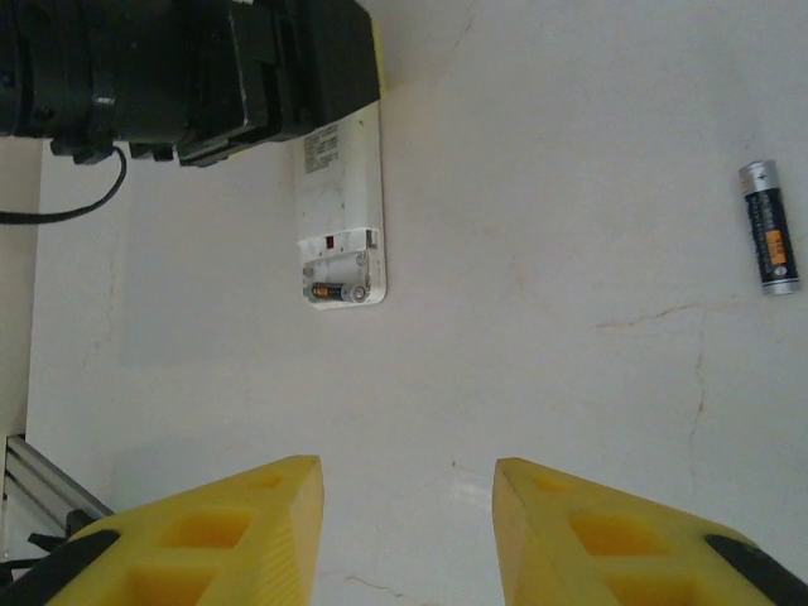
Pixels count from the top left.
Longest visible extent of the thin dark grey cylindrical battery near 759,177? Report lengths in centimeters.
~4.3cm

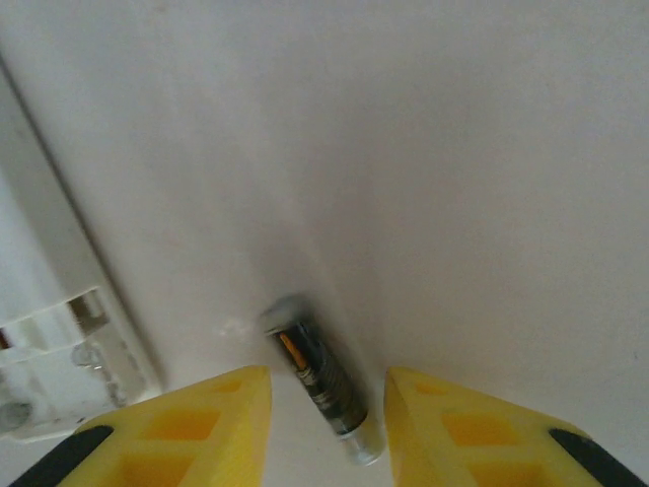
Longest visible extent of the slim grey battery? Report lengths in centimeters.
~4.7cm

